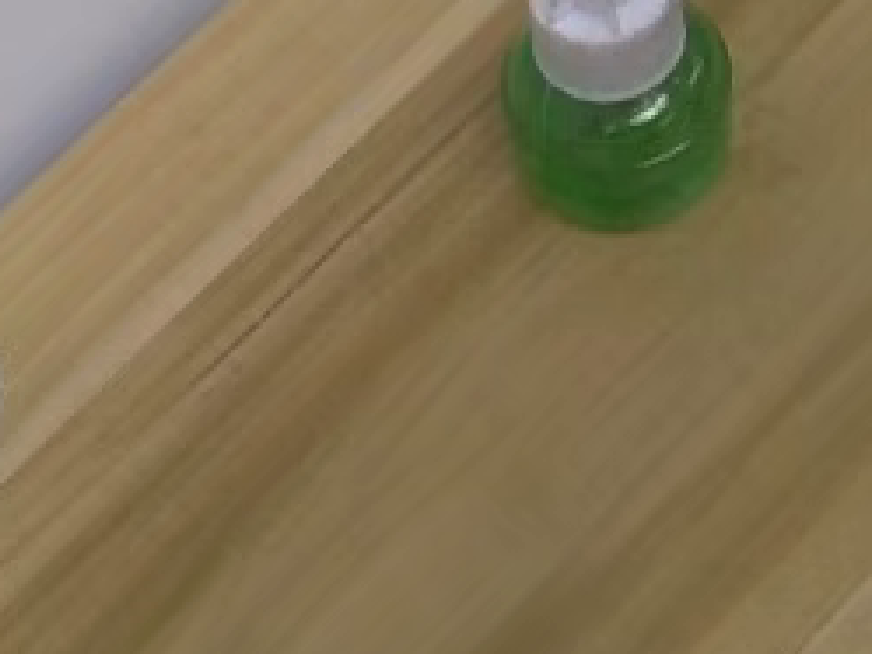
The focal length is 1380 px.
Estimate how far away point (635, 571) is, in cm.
26.8
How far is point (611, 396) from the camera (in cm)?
28.3
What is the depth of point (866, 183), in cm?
28.7
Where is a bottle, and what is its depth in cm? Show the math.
Location: (614, 78)
Endpoints: (513, 52), (726, 52)
Apparent span = 726 - 513 = 213 px
Physical span ≈ 4.3 cm
Depth = focal length × physical span / apparent span = 1380 × 4.3 / 213 = 27.9 cm
